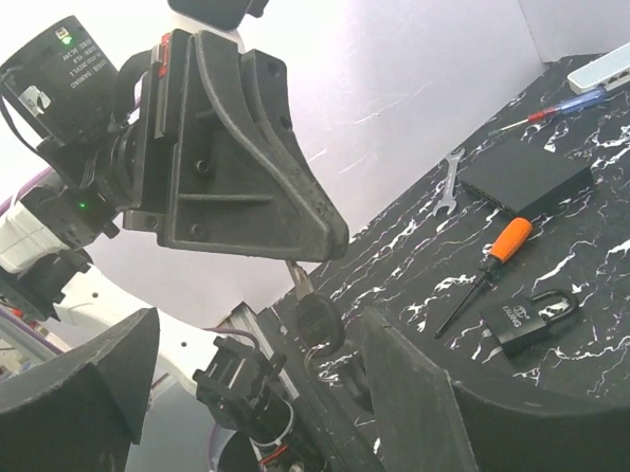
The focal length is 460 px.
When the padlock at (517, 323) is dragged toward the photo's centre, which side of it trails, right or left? Right.
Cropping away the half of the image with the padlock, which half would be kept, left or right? Left.
